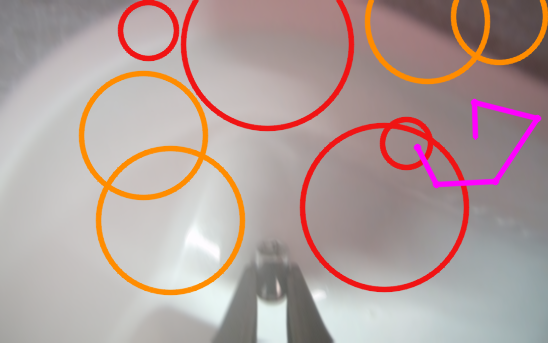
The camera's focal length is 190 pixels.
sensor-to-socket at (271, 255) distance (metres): 0.09
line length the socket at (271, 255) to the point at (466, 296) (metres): 0.10
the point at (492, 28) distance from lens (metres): 0.08
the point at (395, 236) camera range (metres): 0.10
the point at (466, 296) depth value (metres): 0.10
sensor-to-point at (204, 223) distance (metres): 0.09
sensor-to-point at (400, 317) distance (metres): 0.10
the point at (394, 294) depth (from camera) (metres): 0.10
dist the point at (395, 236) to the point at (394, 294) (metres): 0.03
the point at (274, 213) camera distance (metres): 0.09
